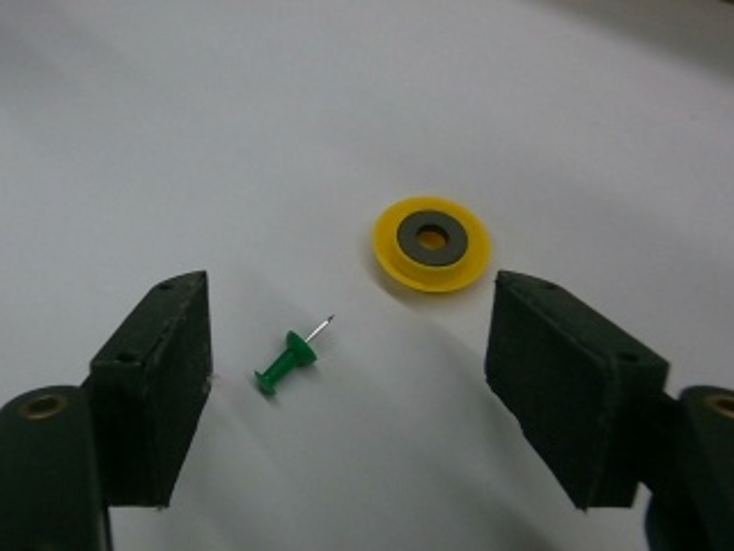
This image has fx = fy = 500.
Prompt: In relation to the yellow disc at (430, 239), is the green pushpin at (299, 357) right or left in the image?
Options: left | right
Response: left

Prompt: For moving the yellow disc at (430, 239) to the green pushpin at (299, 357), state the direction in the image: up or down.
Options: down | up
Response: down

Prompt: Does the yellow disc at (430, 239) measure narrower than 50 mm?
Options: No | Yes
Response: Yes

